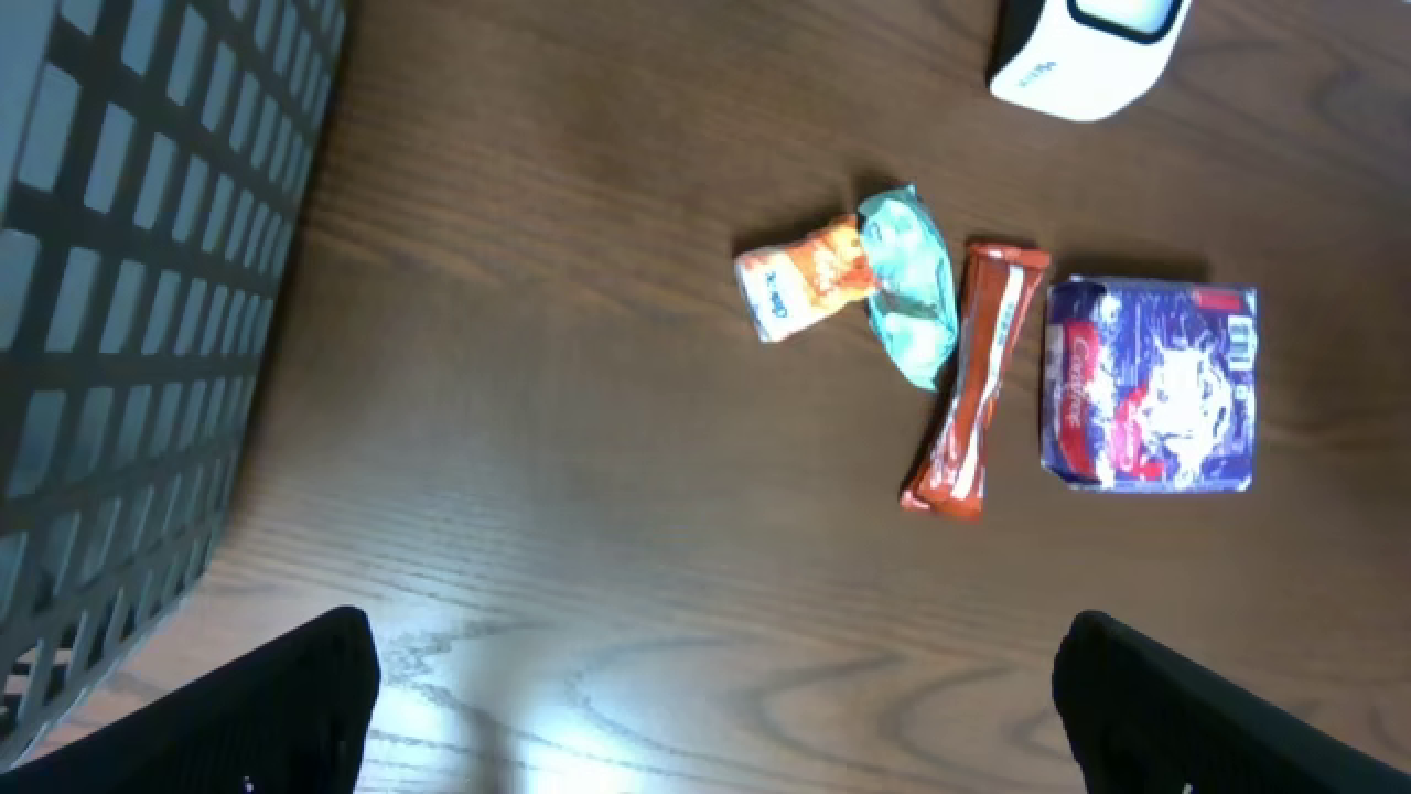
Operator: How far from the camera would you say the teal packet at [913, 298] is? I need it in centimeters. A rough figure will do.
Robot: 41 centimeters
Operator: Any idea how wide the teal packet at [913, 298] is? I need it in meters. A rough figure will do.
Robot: 0.04 meters
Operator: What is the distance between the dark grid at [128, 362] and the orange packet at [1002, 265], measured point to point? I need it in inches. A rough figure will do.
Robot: 17 inches
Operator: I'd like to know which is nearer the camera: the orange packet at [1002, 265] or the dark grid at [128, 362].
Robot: The dark grid
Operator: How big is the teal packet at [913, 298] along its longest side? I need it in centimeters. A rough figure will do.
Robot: 11 centimeters
